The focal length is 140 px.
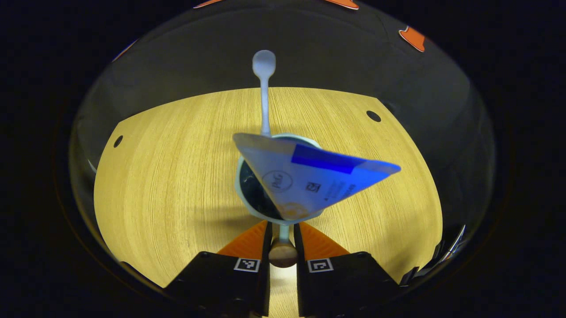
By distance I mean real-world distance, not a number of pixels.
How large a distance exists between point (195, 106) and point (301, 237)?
0.43 metres

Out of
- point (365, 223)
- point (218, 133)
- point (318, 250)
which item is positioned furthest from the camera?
point (218, 133)

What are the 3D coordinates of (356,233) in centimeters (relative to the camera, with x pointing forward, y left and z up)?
(19.7, -13.2, -14.6)

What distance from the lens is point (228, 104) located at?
0.33m

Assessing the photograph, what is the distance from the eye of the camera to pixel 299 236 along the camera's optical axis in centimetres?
11.0

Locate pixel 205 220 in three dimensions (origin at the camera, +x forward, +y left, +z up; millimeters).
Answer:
(198, 131, -113)

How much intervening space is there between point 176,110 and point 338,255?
1.669 ft

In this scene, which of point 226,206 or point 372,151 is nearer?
point 226,206

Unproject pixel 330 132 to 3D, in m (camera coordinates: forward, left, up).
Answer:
(0.312, -0.112, 0.080)

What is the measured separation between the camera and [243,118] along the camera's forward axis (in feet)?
1.02

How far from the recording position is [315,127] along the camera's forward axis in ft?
1.03

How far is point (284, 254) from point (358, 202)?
0.653 feet

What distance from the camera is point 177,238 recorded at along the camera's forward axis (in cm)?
16.8

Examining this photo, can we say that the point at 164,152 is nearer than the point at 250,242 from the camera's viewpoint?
No

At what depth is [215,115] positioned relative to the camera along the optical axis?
313 millimetres

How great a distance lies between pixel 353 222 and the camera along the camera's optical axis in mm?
207

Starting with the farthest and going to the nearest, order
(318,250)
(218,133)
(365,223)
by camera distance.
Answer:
(218,133), (365,223), (318,250)

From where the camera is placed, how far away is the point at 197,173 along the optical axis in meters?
0.24

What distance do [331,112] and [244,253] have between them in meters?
0.39

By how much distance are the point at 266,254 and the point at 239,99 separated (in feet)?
1.30

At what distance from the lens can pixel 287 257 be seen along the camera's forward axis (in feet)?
0.28

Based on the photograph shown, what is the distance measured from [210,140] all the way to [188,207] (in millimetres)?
165

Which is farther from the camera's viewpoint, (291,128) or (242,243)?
(291,128)
